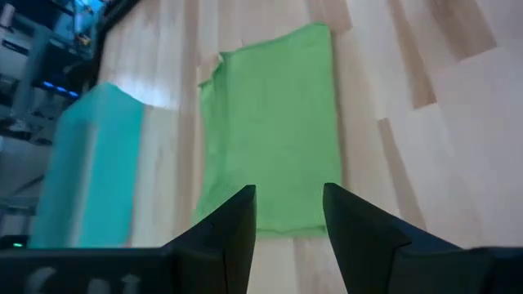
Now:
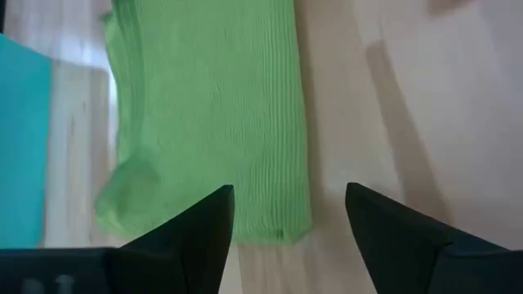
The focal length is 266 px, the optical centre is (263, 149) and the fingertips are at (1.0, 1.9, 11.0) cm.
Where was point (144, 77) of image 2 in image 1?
[228, 124]
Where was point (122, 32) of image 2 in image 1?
[215, 95]
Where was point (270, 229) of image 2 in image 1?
[317, 225]
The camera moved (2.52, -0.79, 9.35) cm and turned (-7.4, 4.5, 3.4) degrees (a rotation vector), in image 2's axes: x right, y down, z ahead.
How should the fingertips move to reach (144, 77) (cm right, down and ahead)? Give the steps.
Match in image 1: (228, 124)
Lens distortion: small
With the camera's turn undone = (228, 124) rotated by (7.4, -4.5, -3.4) degrees = (203, 91)
Shift in x = 203 - 144 = 59 px
Pixels from centre = 203 - 263 = -60 px
Depth = (focal length · move right - pixels from centre · move ahead) / shift = (266 · 2.52 - (-60) · 9.35) / 59 = (670.32 - (-561)) / 59 = 1231.32 / 59 = 20.9 cm
Right of the camera ≈ -9.4 cm
Down from the camera ≈ -5.8 cm
Offset = (right, down, depth) - fingertips = (-9.4, -5.8, 20.9) - (1.0, 1.9, 11.0) = (-10.4, -7.7, 9.9) cm
Between the fingers? no
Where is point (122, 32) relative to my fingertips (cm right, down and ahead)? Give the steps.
Match in image 1: (215, 95)
Lens distortion: small
With the camera's turn undone = (215, 95) rotated by (7.4, -4.5, -3.4) degrees = (187, 60)
Shift in x = 187 - 122 = 65 px
Pixels from centre = 187 - 263 = -76 px
Depth = (focal length · move right - pixels from centre · move ahead) / shift = (266 · 2.52 - (-76) · 9.35) / 65 = (670.32 - (-710.6)) / 65 = 1380.92 / 65 = 21.2 cm
Right of the camera ≈ -11.5 cm
Down from the camera ≈ -9.5 cm
Offset = (right, down, depth) - fingertips = (-11.5, -9.5, 21.2) - (1.0, 1.9, 11.0) = (-12.5, -11.4, 10.2) cm
Between the fingers? no
